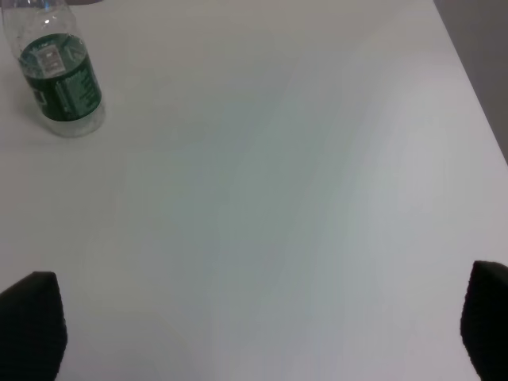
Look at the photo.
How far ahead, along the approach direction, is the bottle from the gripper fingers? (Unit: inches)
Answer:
11.2
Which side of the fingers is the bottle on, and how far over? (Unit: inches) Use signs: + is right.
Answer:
-5.9
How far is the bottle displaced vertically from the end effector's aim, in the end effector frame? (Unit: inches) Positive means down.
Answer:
-1.2
